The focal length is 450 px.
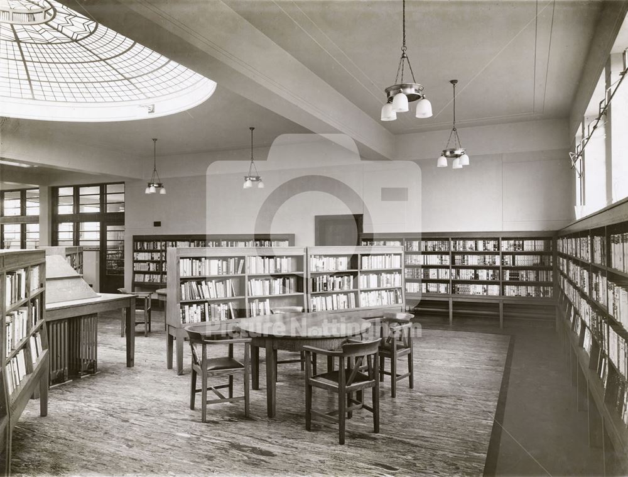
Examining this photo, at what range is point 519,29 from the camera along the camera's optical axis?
5199 millimetres

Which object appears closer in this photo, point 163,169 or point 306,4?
point 306,4

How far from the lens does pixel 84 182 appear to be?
13.3m

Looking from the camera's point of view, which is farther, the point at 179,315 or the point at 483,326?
the point at 483,326

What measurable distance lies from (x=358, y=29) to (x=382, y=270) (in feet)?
13.7

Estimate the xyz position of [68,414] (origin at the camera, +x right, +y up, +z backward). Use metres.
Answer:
(-2.32, -1.66, -4.24)

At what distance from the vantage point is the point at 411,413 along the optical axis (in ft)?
13.9

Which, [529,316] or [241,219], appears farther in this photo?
[241,219]

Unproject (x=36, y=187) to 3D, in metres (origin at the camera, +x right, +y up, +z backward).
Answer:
(-8.82, 1.61, -14.23)

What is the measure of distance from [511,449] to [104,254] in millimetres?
12298

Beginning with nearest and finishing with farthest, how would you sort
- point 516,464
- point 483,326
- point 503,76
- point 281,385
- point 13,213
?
point 516,464, point 281,385, point 503,76, point 483,326, point 13,213

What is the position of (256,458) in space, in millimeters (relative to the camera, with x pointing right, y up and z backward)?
(-428, -1638, -3342)

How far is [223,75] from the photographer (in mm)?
4910

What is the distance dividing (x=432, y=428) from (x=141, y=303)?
30.8 ft

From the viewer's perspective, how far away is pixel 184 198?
40.0ft

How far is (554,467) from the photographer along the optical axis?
3.24 metres

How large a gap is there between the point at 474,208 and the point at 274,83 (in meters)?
5.91

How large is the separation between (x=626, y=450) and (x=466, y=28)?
14.8 ft

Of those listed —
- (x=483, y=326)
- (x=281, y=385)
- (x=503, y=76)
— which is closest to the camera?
(x=281, y=385)

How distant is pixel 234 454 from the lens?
3416 mm

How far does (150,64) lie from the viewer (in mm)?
7191

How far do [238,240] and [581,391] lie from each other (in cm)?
856

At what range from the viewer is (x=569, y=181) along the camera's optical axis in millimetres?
8852
